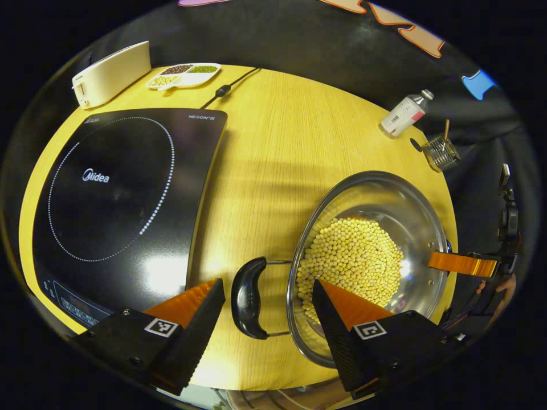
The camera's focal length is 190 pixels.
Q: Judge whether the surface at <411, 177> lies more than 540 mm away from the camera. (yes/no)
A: No
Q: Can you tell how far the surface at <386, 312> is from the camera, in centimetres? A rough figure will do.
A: 8 cm, roughly.
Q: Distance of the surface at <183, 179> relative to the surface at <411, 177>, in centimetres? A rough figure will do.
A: It comes to 41 cm.
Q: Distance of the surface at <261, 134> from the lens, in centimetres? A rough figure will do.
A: The camera is 25 cm from the surface at <261, 134>.
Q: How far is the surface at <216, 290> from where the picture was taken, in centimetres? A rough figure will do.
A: 12 cm.
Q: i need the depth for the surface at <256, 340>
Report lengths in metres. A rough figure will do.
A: Its depth is about 0.14 m.
